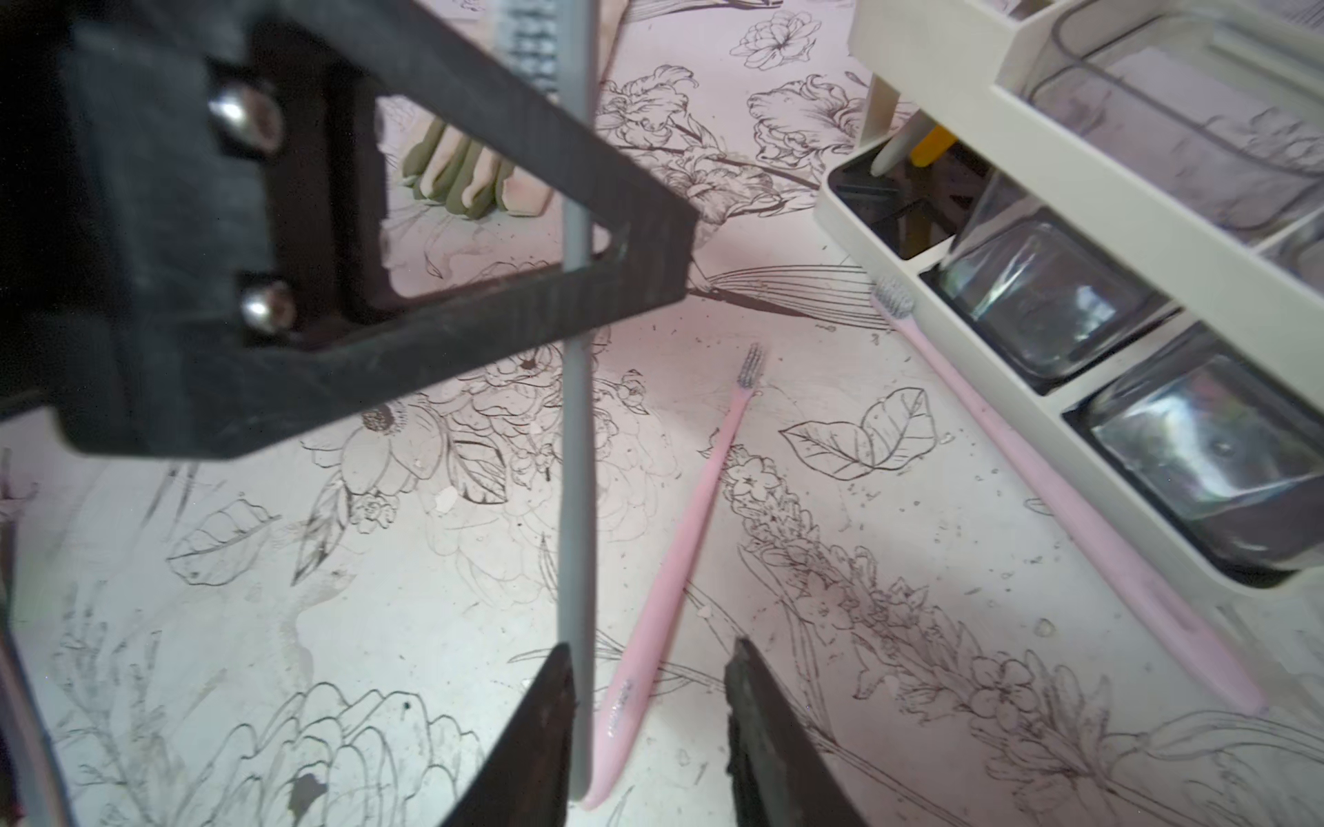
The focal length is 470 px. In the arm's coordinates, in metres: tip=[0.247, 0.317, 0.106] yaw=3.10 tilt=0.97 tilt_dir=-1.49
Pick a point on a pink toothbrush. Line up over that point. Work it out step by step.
Pink toothbrush: at (623, 710)
Where the gripper would land: (693, 674)
Error right in the image ≈ -0.026 m
Error up in the image ≈ -0.011 m
Image right, in the arm's axes = (cos(yaw), sin(yaw)) = (cos(3.10), sin(3.10)) = (-0.999, 0.042)
Image up, in the arm's axes = (-sin(yaw), cos(yaw)) = (-0.042, -0.999)
Move = error right × image right + error up × image up = -0.026 × (-0.999, 0.042) + (-0.011) × (-0.042, -0.999) = (0.026, 0.010) m
New position = tip + move = (0.247, 0.317) + (0.026, 0.010) = (0.273, 0.327) m
Distance to move = √(0.026² + 0.010²) = 0.028 m
Already lined up (within 0.02 m)? 0.028 ≥ 0.02, so no
